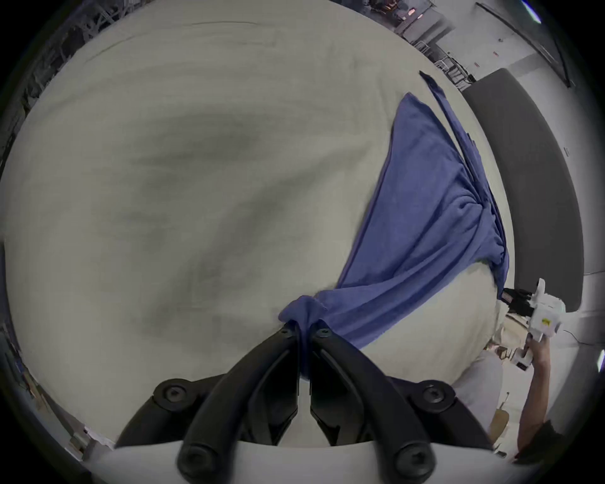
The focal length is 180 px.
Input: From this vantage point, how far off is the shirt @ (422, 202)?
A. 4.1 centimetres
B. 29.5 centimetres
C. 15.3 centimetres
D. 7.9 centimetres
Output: C
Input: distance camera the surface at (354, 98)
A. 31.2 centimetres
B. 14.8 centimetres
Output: B
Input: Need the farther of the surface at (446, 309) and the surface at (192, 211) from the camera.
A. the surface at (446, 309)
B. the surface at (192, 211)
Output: A
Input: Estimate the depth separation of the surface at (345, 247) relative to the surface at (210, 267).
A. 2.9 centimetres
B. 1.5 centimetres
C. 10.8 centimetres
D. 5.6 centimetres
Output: A
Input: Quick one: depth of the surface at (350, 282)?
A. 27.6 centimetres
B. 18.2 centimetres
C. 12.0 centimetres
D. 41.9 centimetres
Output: C
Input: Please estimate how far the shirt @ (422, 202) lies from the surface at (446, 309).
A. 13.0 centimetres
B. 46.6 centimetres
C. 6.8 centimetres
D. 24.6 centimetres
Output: A
